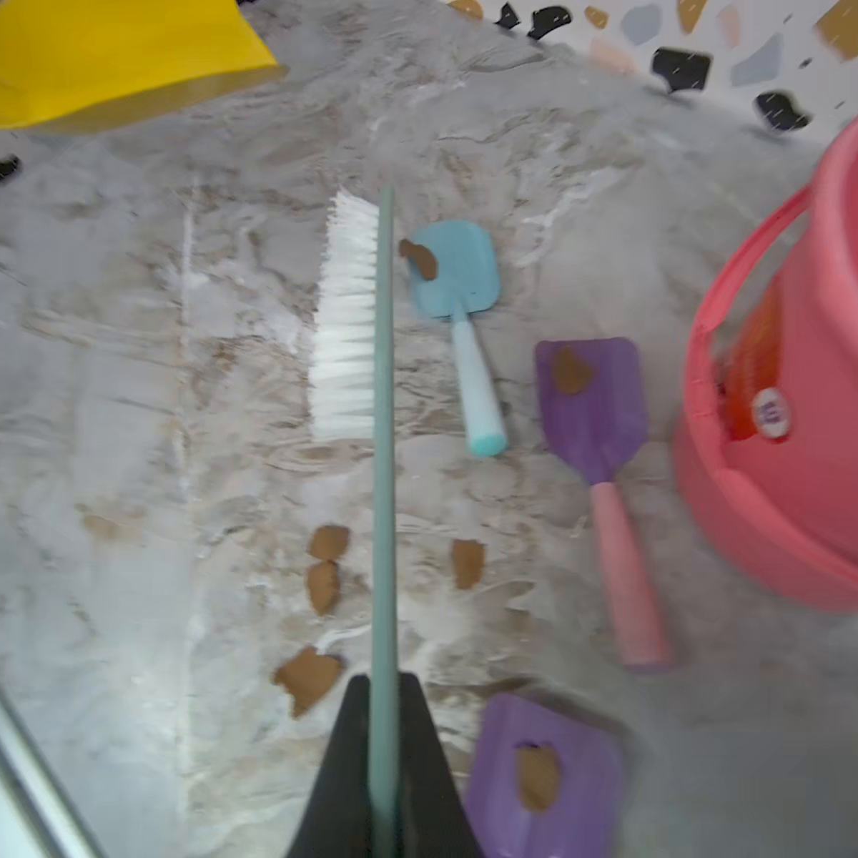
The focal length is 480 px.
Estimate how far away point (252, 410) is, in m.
0.364
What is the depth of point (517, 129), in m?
0.468
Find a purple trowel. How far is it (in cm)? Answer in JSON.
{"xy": [596, 418], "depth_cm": 33.1}
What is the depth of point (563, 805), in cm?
24.4
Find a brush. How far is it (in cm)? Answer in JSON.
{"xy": [353, 230], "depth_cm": 13.8}
